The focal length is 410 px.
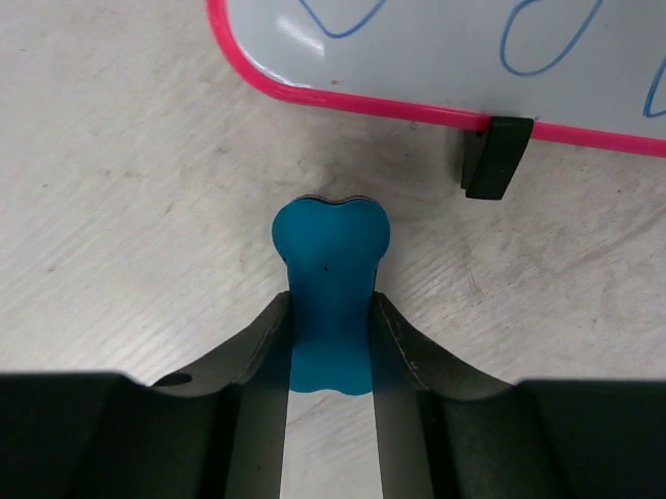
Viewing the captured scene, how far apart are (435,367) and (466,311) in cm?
10.2

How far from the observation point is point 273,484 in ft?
0.314

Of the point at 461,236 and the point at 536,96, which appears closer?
the point at 536,96

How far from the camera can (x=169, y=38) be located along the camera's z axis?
0.534 ft

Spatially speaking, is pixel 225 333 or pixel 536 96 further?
pixel 225 333

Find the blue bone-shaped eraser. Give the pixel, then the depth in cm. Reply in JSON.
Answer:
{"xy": [331, 270], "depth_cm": 14.0}

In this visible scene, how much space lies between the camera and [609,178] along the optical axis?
0.160 meters

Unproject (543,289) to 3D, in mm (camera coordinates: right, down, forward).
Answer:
(89, 15, 172)

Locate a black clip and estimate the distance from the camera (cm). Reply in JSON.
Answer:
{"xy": [495, 156], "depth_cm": 12.9}

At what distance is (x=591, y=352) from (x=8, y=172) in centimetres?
26.9

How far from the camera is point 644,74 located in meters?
0.118

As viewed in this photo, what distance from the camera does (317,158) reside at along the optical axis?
6.58 inches

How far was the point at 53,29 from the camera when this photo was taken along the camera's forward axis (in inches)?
6.49

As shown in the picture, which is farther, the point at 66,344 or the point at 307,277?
the point at 66,344

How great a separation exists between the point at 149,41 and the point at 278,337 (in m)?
0.138

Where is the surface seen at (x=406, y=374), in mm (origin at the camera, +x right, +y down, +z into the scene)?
(14, 23, 77)

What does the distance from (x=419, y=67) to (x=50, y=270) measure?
18.1cm

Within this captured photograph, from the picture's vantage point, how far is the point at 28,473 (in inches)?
1.19

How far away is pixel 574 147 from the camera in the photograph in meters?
0.159
